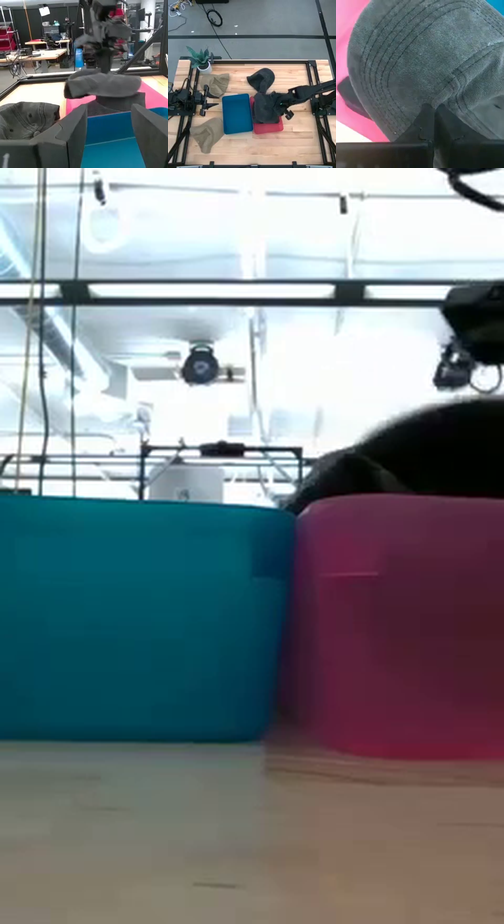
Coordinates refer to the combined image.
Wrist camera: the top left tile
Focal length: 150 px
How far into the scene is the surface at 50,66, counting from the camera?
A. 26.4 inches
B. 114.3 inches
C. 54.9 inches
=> B
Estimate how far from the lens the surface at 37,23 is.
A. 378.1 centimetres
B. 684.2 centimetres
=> A
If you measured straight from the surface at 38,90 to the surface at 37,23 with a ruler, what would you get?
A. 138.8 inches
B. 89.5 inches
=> A
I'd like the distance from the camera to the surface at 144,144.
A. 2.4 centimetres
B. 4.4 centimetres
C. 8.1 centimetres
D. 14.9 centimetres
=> C
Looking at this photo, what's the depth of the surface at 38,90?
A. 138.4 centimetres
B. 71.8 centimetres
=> B
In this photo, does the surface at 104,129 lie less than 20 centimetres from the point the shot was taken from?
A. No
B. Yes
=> A
